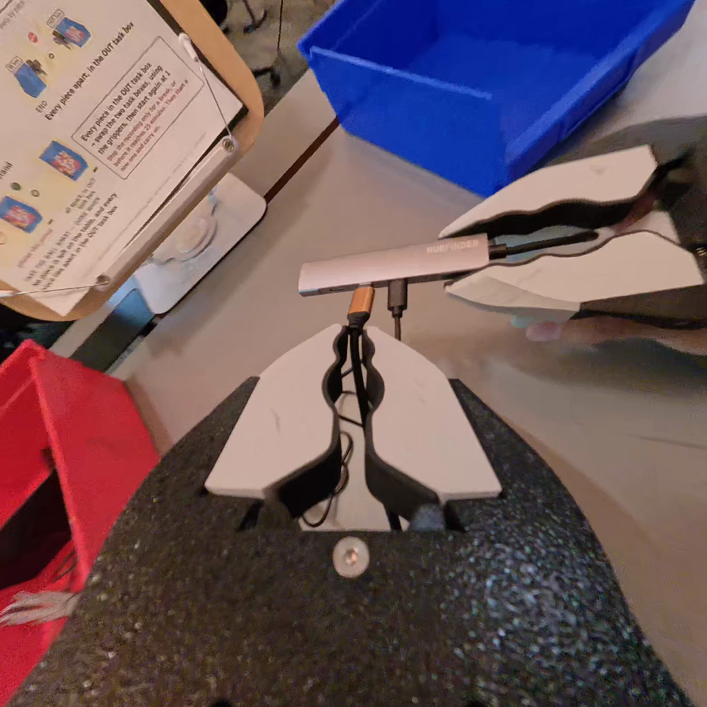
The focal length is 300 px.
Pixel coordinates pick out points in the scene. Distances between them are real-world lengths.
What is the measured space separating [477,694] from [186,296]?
1.552 ft

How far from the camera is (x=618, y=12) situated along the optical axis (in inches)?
10.66

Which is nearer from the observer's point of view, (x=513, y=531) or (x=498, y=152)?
(x=513, y=531)

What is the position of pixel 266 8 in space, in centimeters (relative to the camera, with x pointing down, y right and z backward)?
(-303.5, -76.2, -260.8)

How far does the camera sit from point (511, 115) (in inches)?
12.63

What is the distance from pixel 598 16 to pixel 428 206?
22.5 cm

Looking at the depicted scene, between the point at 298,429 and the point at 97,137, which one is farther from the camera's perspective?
the point at 97,137

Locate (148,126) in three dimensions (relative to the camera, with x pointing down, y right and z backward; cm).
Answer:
(-22.2, -20.0, -28.9)

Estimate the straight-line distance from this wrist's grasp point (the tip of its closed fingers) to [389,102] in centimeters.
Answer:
28.1

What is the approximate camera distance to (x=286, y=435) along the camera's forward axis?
0.247 ft

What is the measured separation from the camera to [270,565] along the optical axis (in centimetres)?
4.8

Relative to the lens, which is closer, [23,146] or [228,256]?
[23,146]

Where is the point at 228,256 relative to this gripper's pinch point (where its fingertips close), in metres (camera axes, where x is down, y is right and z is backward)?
(-0.127, -0.176, -0.275)

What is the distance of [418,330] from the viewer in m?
0.274

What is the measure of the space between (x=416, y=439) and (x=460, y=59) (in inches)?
20.37

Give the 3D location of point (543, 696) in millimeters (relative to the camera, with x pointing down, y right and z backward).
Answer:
(42, 23, -36)

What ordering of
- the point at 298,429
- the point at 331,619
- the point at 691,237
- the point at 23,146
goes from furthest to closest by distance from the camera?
the point at 23,146, the point at 691,237, the point at 298,429, the point at 331,619

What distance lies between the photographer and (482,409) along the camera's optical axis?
83 millimetres

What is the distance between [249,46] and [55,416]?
344.0cm

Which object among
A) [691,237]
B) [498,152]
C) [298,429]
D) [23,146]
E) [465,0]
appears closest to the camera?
[298,429]

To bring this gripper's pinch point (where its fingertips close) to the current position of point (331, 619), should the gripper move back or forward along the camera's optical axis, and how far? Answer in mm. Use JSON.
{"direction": "back", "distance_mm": 101}

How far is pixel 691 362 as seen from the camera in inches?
7.69

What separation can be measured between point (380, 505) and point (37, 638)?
37.2 centimetres

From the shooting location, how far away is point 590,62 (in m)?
0.305

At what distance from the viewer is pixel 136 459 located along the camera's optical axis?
296mm

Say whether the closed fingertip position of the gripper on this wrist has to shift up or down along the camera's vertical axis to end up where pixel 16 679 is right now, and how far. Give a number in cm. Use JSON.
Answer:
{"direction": "down", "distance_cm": 30.5}

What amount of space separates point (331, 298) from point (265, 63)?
290.5cm
